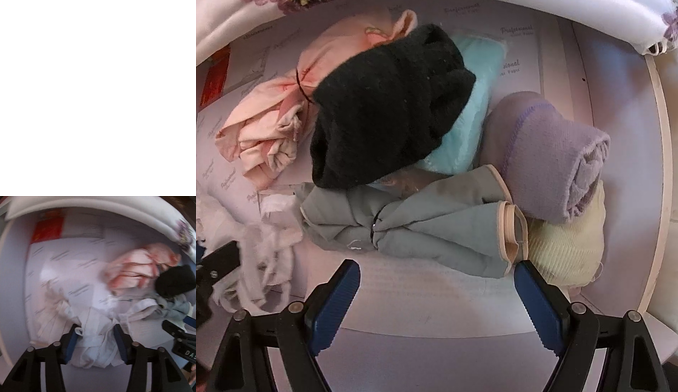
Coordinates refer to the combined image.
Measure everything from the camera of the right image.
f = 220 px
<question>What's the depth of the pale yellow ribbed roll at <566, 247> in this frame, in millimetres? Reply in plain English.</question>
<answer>The depth of the pale yellow ribbed roll at <566, 247> is 151 millimetres.</answer>
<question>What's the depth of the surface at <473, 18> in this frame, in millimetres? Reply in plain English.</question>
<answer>The depth of the surface at <473, 18> is 196 millimetres.</answer>
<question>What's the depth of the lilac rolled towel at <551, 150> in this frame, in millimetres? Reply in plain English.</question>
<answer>The depth of the lilac rolled towel at <551, 150> is 117 millimetres.</answer>
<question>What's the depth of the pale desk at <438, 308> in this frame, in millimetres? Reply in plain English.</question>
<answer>The depth of the pale desk at <438, 308> is 196 millimetres.</answer>
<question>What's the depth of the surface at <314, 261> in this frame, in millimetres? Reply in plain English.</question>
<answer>The depth of the surface at <314, 261> is 202 millimetres.</answer>
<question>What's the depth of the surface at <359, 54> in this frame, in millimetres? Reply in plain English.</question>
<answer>The depth of the surface at <359, 54> is 75 millimetres.</answer>
